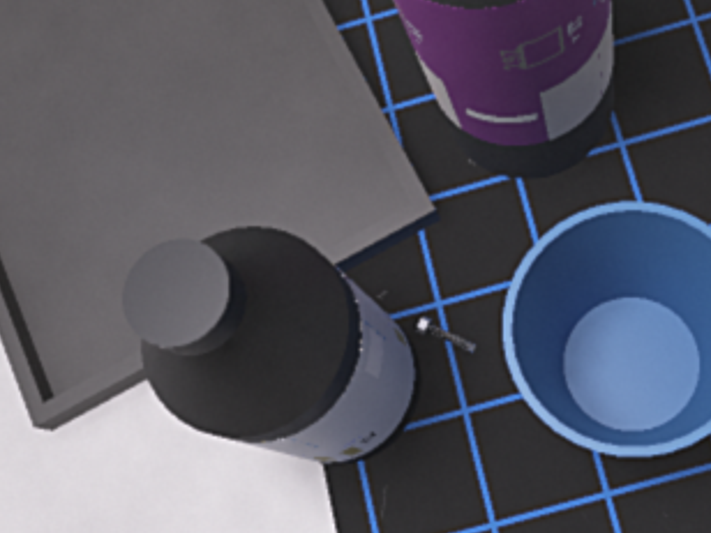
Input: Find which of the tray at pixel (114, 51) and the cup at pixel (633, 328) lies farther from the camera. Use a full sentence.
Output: For the tray at pixel (114, 51) versus the cup at pixel (633, 328), the deeper object is the tray.
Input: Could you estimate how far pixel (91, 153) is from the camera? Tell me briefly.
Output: The camera is separated from pixel (91, 153) by 49.6 cm.
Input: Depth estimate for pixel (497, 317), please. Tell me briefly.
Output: Pixel (497, 317) lies at roughly 42.9 cm from the camera.
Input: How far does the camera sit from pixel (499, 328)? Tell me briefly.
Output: Looking through the camera, pixel (499, 328) is about 42.7 cm away.
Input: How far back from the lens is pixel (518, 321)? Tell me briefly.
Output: From the lens, pixel (518, 321) is about 35.1 cm away.
